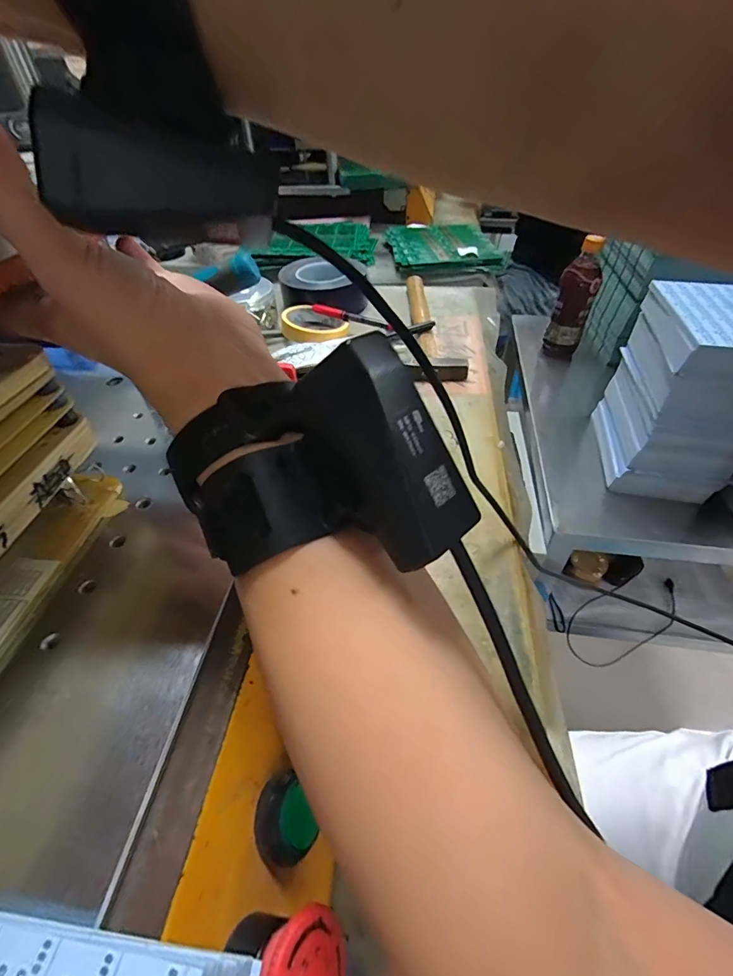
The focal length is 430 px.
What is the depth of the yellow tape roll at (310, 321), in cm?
59.1
